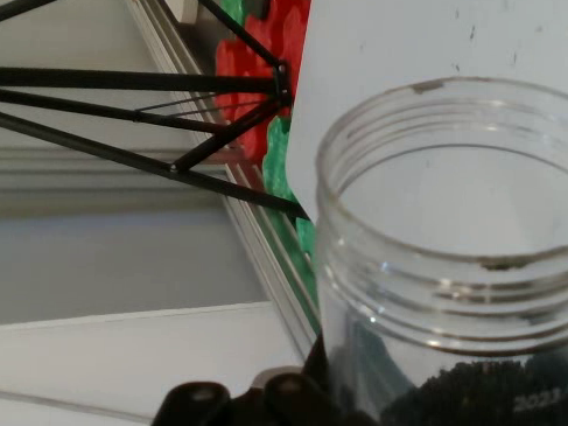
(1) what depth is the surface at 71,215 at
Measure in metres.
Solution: 1.006
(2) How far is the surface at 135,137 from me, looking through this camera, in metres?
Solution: 1.166
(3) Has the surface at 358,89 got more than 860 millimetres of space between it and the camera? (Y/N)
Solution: N
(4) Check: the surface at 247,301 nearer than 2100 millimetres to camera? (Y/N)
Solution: Y
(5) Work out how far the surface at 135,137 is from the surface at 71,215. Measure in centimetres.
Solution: 21.2
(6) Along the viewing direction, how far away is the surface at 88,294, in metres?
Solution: 0.870
